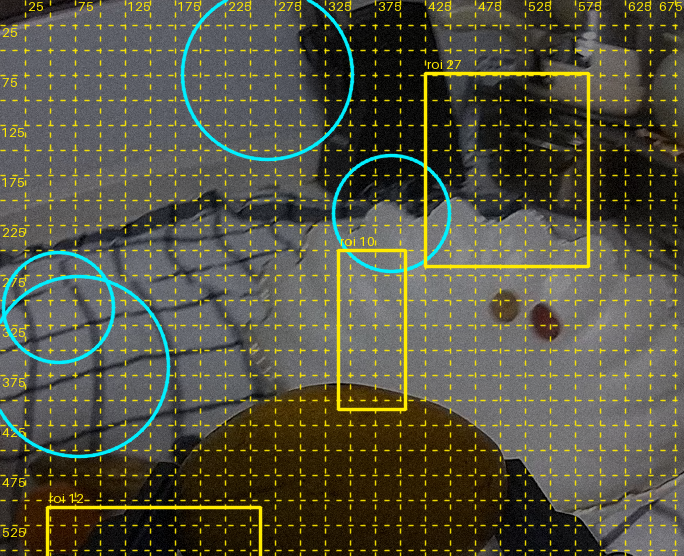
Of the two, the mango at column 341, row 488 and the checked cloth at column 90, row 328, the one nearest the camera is the mango.
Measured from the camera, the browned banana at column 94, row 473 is 21.6 centimeters away.
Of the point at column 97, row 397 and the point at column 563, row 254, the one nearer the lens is the point at column 97, row 397.
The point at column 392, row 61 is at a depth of 48.2 centimeters.
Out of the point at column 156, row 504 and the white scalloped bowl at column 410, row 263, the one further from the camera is the white scalloped bowl at column 410, row 263.
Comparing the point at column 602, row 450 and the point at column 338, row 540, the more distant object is the point at column 602, row 450.
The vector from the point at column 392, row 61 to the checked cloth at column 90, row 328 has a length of 38.7 centimeters.
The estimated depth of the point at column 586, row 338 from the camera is 33.3 centimeters.
